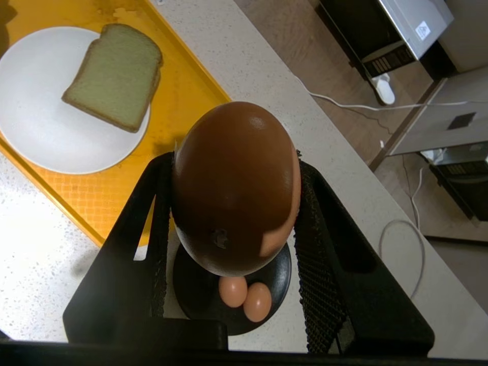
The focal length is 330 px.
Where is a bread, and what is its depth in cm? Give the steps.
Position in the image: (116, 75)
Endpoints: (98, 118), (138, 30)
Span in pixels = √((138 - 98)² + (118 - 30)²) = 97 px
Actual span ≈ 13.3 cm
Distance from the camera = focal length · actual span / span in pixels = 330 · 13.3 / 97 = 45.2 cm
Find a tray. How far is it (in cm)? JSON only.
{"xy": [97, 195], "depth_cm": 45.6}
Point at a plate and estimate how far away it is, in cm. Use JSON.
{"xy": [36, 117], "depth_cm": 43.6}
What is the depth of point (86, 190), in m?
0.452
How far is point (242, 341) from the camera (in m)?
0.495
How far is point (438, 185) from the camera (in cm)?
152.7
